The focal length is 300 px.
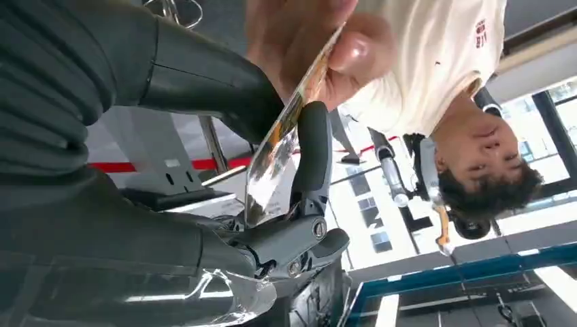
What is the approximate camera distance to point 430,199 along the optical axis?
1669 mm

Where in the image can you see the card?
(279, 153)
